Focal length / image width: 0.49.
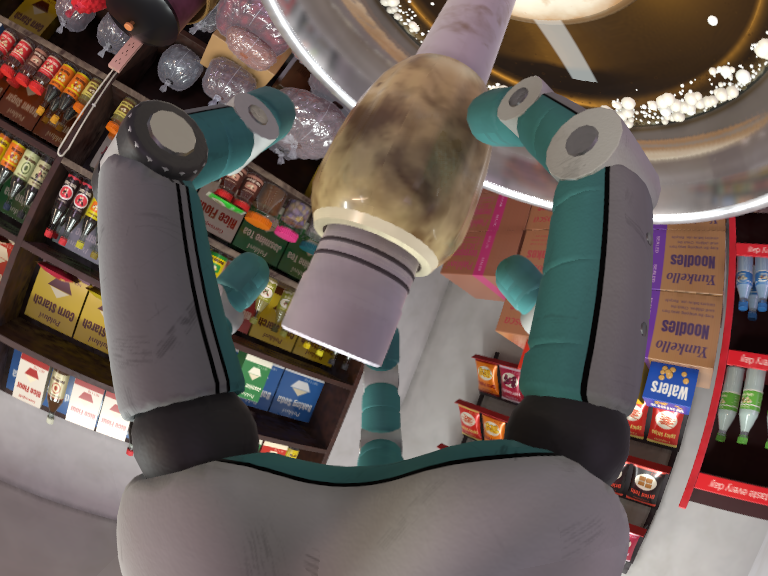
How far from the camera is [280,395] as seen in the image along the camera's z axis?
1896mm

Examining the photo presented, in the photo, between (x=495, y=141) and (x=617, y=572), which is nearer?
(x=617, y=572)

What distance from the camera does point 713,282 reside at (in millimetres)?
852

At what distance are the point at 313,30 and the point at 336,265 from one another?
366 mm

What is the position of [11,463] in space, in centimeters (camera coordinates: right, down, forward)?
(-192.5, 90.7, 107.1)

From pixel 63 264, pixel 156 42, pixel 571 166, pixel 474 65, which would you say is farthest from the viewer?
pixel 63 264

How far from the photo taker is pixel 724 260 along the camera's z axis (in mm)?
839

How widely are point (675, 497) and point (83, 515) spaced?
2948 mm

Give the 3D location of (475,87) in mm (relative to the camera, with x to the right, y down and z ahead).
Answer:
(36, -78, 128)

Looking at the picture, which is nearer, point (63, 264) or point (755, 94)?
point (755, 94)

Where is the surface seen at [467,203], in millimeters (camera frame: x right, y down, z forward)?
(29, -29, 125)

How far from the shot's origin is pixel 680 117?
1.095 ft

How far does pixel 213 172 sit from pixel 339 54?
406mm

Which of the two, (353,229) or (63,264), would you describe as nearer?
(353,229)

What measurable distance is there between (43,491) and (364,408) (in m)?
2.310

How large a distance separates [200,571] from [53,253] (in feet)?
5.556

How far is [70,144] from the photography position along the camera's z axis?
3.206ft

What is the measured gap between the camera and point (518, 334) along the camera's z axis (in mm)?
1361

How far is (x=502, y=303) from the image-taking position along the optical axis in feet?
7.744

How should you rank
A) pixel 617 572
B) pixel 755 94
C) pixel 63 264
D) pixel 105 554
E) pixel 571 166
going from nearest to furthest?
pixel 617 572, pixel 571 166, pixel 755 94, pixel 63 264, pixel 105 554

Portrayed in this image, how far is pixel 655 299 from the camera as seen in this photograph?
3.285ft

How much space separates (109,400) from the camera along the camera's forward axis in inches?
46.01

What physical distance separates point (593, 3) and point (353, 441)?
8.355 ft
